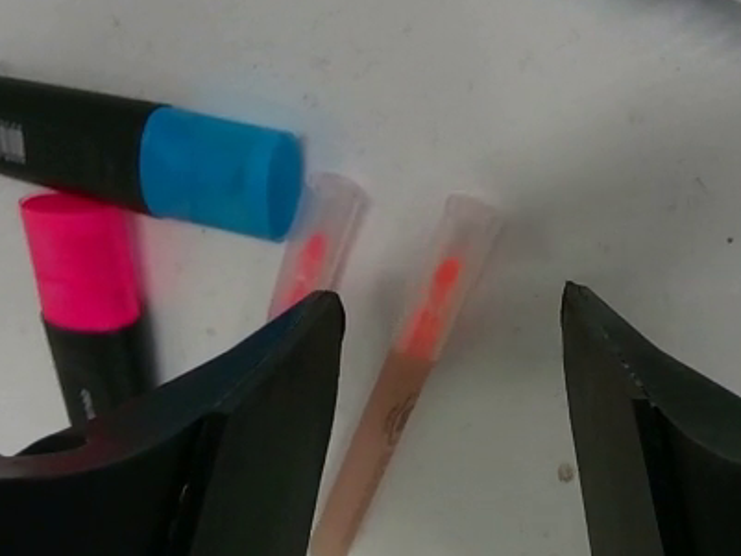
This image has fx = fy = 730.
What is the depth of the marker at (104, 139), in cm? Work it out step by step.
True span ~ 2.4 cm
Endpoints: (93, 196), (114, 97)
Span in the image = sqrt((114 - 93)**2 + (196 - 97)**2) = 101 px
Distance from the camera = focal length * true span / span in the image = 730 * 2.4 / 101 = 17.3 cm
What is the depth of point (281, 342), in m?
0.111
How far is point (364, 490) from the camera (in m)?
0.189
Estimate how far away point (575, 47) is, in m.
0.143
